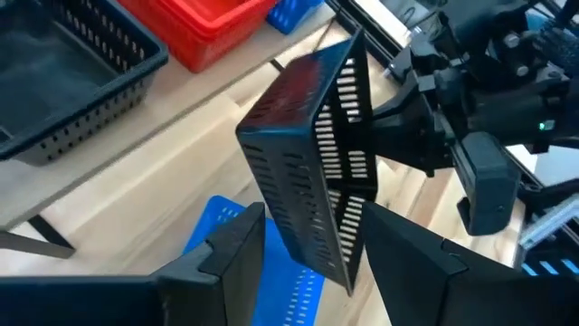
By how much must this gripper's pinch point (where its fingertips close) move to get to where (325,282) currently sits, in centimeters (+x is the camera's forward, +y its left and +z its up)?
(28.8, -3.6, -14.0)

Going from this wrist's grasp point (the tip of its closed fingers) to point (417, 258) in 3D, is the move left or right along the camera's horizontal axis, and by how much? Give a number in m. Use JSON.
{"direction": "right", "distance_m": 0.020}

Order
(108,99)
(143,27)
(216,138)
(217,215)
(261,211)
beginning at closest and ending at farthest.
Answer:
(261,211) < (108,99) < (143,27) < (217,215) < (216,138)

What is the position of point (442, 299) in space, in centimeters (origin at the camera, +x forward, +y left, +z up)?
(6.1, -3.2, -2.8)

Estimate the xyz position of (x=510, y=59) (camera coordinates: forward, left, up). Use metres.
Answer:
(0.182, -0.138, 0.067)

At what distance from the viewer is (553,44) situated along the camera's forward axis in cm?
17.3

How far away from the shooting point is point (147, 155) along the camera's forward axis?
0.37 m

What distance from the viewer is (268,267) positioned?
0.37 metres

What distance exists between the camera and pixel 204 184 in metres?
0.38

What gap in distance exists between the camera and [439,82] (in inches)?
8.06

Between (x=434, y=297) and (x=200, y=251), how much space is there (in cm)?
5.3

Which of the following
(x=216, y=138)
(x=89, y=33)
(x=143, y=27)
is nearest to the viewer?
(x=143, y=27)

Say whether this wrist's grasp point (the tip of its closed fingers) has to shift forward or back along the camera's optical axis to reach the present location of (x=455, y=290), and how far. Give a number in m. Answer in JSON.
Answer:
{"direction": "back", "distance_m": 0.052}

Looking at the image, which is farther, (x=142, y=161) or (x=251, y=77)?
(x=251, y=77)

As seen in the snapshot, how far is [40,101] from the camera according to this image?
20.2cm

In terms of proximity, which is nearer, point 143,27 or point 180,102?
point 143,27

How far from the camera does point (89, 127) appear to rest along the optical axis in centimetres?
19.0

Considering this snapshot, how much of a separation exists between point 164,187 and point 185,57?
7.02 inches

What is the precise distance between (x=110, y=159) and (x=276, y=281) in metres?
0.25

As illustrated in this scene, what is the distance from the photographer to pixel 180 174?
37.6cm

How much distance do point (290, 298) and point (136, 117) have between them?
0.28m

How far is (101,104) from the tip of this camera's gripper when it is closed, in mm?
148

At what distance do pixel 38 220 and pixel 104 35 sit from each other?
0.21 meters

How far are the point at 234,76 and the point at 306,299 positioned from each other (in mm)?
258

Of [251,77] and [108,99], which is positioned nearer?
[108,99]

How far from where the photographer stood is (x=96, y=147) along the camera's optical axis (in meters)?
0.21

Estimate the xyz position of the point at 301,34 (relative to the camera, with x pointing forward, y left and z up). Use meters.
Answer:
(0.344, -0.012, 0.154)
